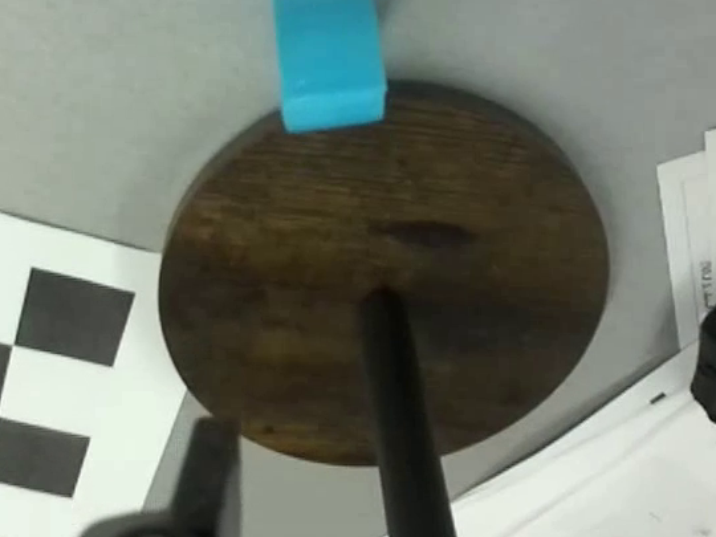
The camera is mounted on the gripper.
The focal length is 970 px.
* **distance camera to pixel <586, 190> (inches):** 13.6
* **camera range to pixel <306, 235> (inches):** 13.6
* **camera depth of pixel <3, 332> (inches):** 14.8
